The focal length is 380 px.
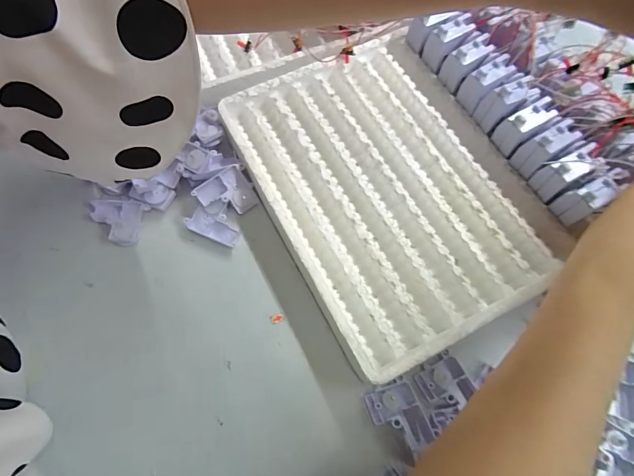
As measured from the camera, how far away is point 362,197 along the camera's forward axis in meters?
0.34

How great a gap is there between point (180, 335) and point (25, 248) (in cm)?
16.8

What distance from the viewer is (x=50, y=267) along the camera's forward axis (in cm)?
31.9

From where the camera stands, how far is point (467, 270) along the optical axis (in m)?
0.33

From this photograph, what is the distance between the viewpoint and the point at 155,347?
0.998 feet

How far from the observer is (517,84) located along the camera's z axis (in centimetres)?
34.2

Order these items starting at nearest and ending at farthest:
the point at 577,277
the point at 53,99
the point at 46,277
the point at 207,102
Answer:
the point at 53,99 → the point at 577,277 → the point at 46,277 → the point at 207,102

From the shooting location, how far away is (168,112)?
0.769ft

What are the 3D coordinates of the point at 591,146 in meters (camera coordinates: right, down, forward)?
(0.216, -0.073, 0.317)

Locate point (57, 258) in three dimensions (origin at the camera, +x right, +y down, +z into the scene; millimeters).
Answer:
(-236, 18, 321)

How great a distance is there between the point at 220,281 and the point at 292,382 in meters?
0.11

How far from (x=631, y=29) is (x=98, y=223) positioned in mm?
375

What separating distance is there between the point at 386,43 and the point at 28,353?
17.38 inches

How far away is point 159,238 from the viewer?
33.6cm

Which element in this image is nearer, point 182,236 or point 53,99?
point 53,99

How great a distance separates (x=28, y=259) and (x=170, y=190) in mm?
141

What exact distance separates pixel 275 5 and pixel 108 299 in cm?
27.2

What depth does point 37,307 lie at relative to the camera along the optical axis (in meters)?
0.30

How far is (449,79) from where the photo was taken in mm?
375

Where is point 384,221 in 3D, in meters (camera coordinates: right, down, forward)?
(0.056, -0.014, 0.328)

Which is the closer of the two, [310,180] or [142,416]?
[142,416]

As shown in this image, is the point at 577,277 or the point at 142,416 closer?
the point at 577,277

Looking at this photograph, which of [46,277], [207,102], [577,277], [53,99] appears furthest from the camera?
[207,102]
